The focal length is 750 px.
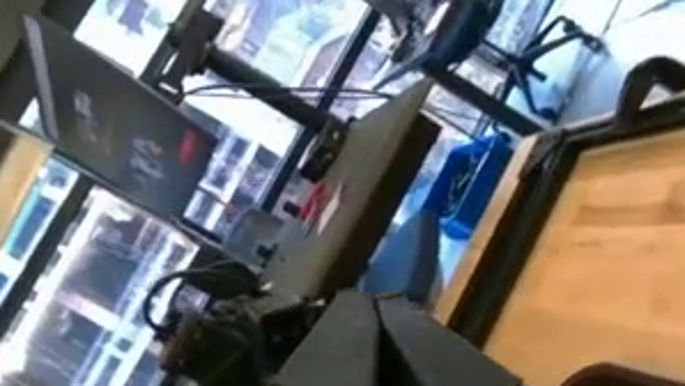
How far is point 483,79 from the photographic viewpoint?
3.57m

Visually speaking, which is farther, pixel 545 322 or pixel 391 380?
pixel 545 322

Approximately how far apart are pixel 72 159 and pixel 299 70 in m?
2.41

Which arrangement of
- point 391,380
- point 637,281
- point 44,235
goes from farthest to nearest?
point 44,235 > point 637,281 > point 391,380

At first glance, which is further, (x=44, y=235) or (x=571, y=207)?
(x=44, y=235)

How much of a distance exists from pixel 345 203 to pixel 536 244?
0.34 m

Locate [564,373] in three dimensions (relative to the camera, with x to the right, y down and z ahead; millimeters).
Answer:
(180, 147, 619)

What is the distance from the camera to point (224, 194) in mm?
3558

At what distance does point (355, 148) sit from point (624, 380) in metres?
0.80

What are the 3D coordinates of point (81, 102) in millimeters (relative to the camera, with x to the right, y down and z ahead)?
(-416, -144, 1176)

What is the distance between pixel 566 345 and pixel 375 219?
0.41 m

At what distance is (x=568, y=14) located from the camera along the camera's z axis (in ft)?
11.75

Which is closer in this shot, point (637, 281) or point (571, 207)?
point (637, 281)

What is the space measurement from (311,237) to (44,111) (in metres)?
0.54

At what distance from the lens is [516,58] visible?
3517mm

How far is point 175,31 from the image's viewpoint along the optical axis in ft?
4.46

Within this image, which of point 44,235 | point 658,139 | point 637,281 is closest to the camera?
point 637,281

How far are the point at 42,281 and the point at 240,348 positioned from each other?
330.6 centimetres

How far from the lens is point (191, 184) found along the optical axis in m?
1.19

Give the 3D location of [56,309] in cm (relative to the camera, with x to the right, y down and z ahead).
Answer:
(-141.2, 57.3, 363.2)

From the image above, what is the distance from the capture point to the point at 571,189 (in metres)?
0.79

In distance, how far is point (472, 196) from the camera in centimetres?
294.5

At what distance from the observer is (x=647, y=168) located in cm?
67.4
